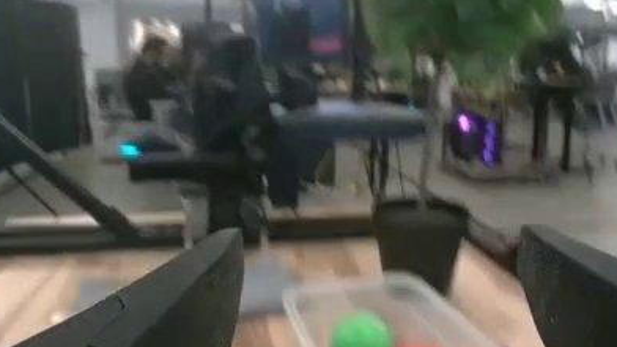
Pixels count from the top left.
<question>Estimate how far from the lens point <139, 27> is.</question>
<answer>Approximately 459.7cm.</answer>
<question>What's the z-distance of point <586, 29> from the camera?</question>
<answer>Approximately 484.7cm.</answer>
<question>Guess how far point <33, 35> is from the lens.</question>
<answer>Approximately 424.9cm.</answer>
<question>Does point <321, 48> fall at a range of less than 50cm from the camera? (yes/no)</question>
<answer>No.</answer>
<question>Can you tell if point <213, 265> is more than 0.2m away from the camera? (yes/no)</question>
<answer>No.</answer>
